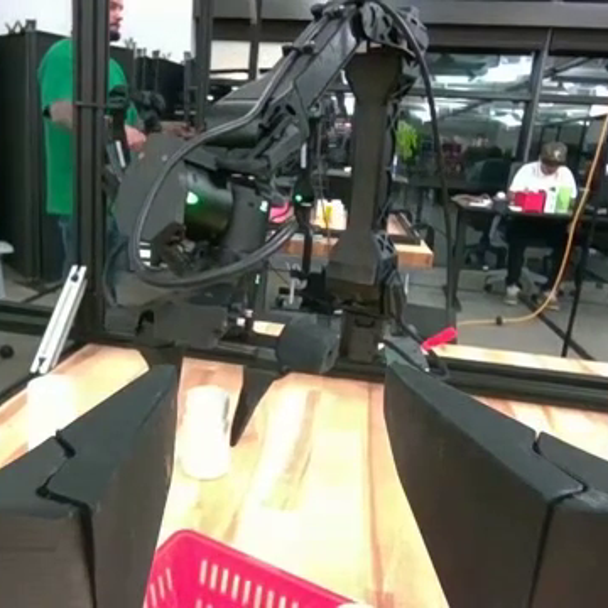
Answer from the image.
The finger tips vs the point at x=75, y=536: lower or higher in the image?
higher

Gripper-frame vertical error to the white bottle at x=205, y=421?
down: 197 mm

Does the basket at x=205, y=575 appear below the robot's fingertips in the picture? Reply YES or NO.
YES

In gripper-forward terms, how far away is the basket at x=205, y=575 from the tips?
111 mm

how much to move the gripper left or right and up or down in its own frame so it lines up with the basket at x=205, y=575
left: 29 mm and down: 166 mm

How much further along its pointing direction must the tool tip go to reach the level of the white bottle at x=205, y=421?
295 mm

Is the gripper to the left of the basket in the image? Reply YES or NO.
NO

